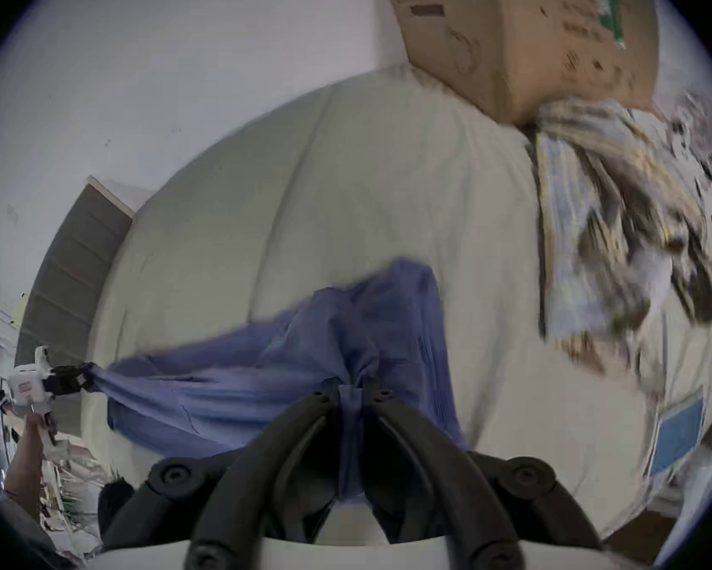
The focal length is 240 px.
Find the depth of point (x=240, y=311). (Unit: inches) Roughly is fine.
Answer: 12in
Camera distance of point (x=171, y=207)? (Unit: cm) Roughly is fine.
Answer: 65cm
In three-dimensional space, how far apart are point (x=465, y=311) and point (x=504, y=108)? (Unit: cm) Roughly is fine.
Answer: 40cm
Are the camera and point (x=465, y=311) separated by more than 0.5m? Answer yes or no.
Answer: no
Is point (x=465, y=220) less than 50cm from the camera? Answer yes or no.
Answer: yes
